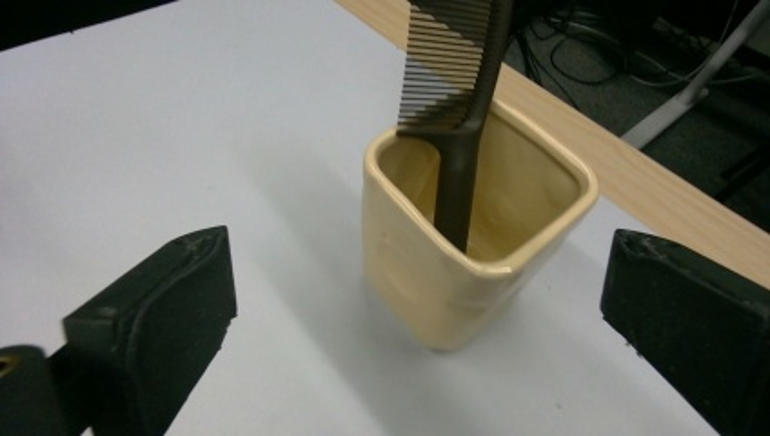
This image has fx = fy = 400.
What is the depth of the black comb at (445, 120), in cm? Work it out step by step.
True span ~ 3.8 cm
Opposite edges: (400, 116), (482, 124)
Apparent span = sqrt((482 - 400)**2 + (124 - 116)**2) = 82 px
Depth = focal length * true span / apparent span = 400 * 3.8 / 82 = 18.5 cm
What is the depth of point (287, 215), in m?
0.279
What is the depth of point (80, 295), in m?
0.238
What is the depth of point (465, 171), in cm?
18.6
